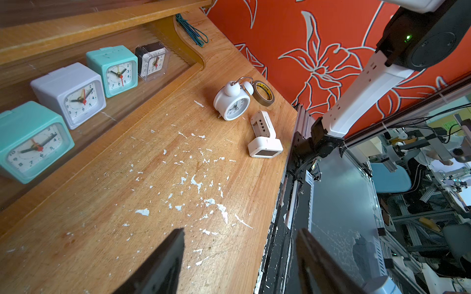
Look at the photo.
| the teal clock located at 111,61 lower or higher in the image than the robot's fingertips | Higher |
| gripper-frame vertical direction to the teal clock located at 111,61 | Up |
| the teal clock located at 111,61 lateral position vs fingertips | Left 18.6 cm |
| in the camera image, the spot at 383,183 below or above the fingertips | Above |
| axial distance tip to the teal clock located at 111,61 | 20.5 cm |
